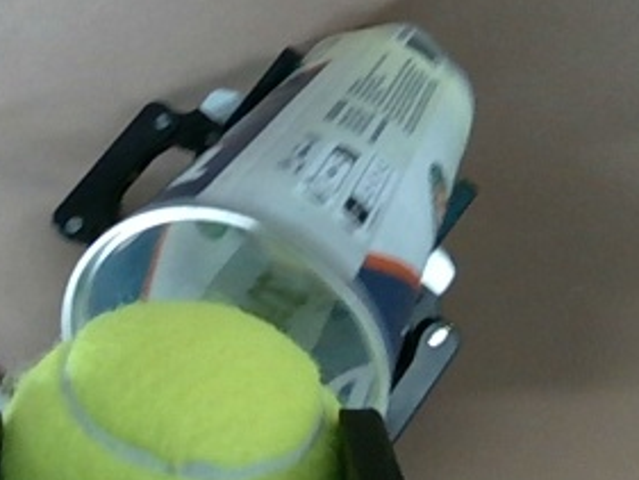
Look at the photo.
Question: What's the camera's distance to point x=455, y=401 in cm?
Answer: 44.9 centimetres.

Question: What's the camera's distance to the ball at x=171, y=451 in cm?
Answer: 13.5 centimetres.

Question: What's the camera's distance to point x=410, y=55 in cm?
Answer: 31.4 centimetres.

